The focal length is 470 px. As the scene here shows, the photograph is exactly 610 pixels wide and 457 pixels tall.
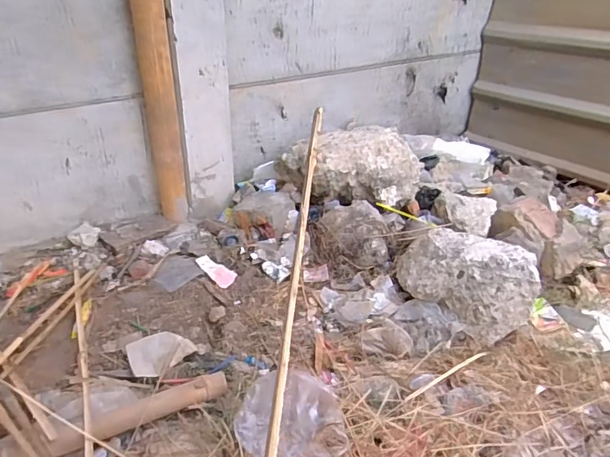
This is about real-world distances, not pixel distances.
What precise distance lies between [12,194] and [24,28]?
443mm

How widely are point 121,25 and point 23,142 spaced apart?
0.413 m

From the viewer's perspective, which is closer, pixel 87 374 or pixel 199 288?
pixel 87 374

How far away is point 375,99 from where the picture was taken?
1909 mm

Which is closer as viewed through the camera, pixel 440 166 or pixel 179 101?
pixel 179 101

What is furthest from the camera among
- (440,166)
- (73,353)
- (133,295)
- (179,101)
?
(440,166)

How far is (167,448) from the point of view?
2.879 ft

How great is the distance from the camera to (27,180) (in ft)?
4.333

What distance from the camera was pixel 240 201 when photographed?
161.2cm

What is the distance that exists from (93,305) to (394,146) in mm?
1016

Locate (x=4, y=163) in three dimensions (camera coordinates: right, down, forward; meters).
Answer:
(-0.813, -0.175, 1.270)

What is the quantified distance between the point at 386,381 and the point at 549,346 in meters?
0.464

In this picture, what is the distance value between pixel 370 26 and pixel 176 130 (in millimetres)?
829

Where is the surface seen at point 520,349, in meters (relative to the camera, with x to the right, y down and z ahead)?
(0.541, 0.306, 1.164)

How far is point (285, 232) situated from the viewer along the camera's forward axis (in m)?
1.541

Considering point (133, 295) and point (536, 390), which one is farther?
point (133, 295)

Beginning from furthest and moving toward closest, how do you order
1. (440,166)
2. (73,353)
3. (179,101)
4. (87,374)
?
(440,166), (179,101), (73,353), (87,374)

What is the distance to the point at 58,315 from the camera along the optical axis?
3.835 ft

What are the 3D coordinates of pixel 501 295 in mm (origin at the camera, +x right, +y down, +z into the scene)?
(474, 162, 1121)

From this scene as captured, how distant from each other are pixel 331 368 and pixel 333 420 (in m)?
0.249

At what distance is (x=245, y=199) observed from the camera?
63.40 inches

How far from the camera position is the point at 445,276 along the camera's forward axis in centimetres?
117.2

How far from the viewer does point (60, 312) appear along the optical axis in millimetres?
1179
